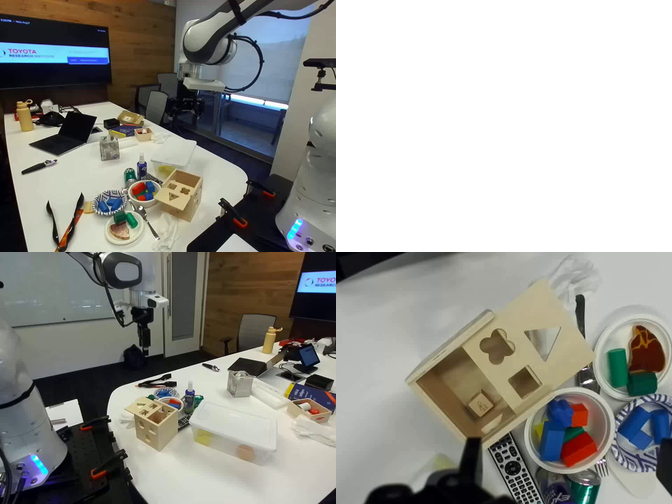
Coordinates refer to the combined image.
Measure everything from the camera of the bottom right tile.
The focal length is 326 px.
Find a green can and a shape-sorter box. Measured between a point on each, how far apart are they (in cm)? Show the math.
Green can: at (585, 492), depth ≈ 58.8 cm
Shape-sorter box: at (470, 390), depth ≈ 55.9 cm
Difference in the image plane ≈ 27.5 cm
Depth difference = 58.8 − 55.9 = 2.9 cm
Distance = √(difference in the image plane² + depth difference²) = √(27.5² + 2.9²) = 27.7 cm
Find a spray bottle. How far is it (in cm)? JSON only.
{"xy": [557, 497], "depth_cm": 52.5}
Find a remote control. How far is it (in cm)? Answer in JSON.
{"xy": [516, 471], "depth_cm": 61.9}
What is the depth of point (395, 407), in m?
0.567
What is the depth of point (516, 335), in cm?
41.6
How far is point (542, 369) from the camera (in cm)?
43.3
